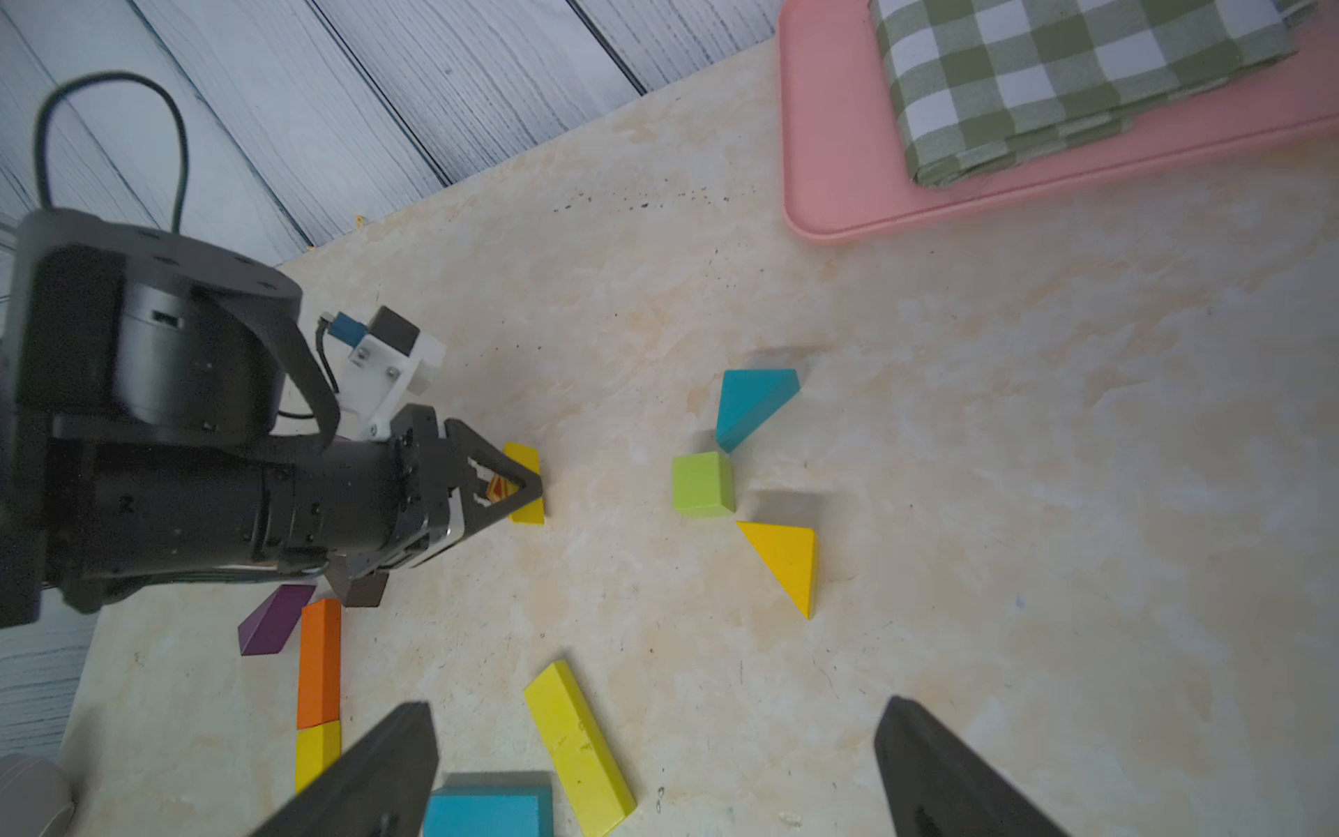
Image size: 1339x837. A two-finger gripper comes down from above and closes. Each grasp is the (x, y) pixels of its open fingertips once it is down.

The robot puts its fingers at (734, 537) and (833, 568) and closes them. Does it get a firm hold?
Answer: Yes

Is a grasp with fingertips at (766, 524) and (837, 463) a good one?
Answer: No

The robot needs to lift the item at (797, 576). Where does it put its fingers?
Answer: [[762, 585], [835, 523]]

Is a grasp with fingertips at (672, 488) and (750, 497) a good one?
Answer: Yes

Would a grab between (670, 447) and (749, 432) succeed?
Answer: No

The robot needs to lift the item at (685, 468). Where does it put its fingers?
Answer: [[667, 518], [755, 458]]

